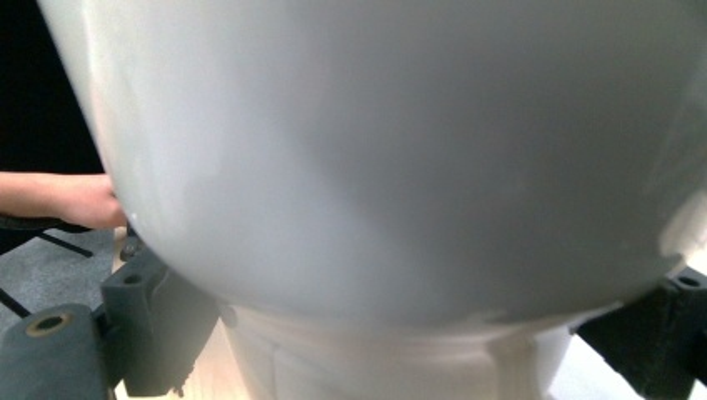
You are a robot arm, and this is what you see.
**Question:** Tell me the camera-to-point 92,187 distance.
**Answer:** About 0.35 m.

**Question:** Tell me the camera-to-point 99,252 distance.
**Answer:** About 1.57 m.

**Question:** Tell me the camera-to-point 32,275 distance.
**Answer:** About 1.47 m.

